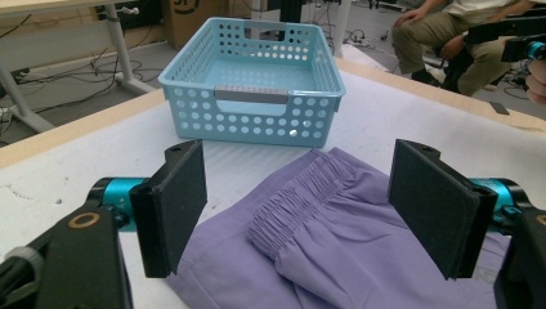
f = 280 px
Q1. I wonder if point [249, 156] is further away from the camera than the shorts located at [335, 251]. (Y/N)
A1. Y

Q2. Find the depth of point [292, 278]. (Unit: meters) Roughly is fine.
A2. 0.20 m

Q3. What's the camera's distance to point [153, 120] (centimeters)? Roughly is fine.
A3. 39 cm

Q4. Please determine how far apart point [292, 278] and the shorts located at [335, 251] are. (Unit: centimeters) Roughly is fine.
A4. 4 cm

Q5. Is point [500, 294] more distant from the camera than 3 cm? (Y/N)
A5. Y

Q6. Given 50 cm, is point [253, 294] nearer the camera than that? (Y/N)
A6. Y

